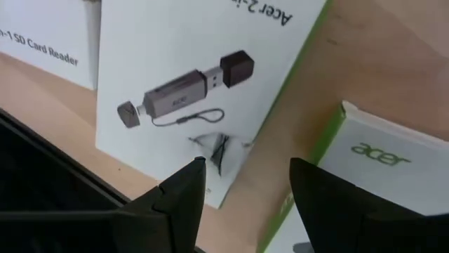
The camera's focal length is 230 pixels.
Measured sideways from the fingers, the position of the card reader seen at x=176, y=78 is 3.3 centimetres left.
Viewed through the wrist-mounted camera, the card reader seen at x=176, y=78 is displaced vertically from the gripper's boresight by 4.0 centimetres up.
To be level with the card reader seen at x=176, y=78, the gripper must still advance 0.8 centimetres.
